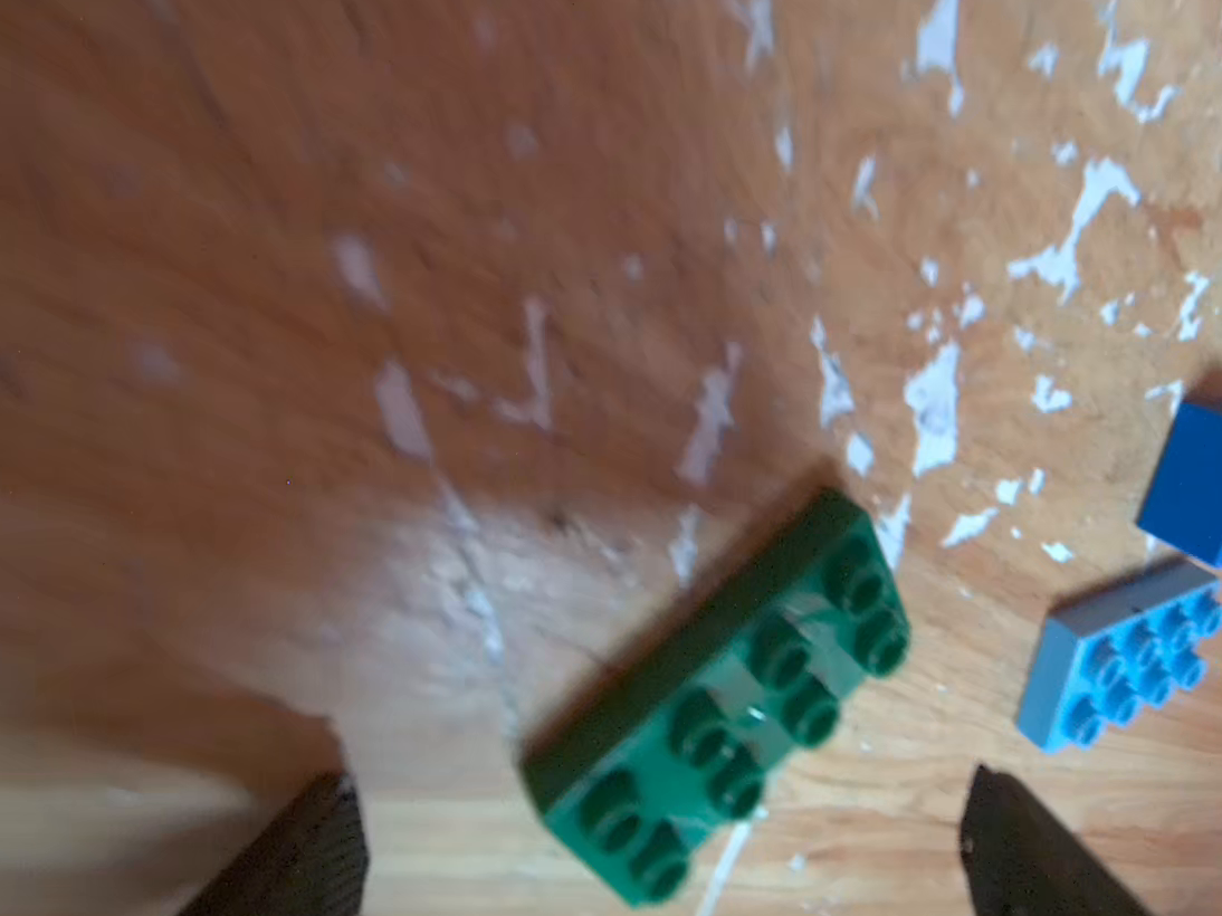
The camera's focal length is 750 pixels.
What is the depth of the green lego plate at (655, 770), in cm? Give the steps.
Actual span ≈ 6.2 cm
Opposite edges: (572, 851), (887, 567)
Apparent span = √((887 - 572)² + (851 - 567)²) = 424 px
Depth = focal length · actual span / apparent span = 750 · 6.2 / 424 = 11.0 cm
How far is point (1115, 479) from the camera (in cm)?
17.7
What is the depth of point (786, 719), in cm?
12.0
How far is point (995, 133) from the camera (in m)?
0.118
